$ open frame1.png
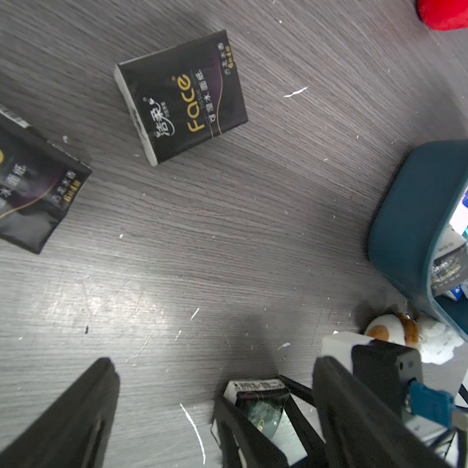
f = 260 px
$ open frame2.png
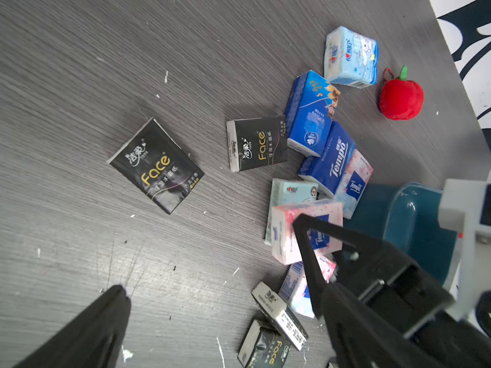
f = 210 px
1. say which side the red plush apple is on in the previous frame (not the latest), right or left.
right
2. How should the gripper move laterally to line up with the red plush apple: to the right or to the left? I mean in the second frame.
right
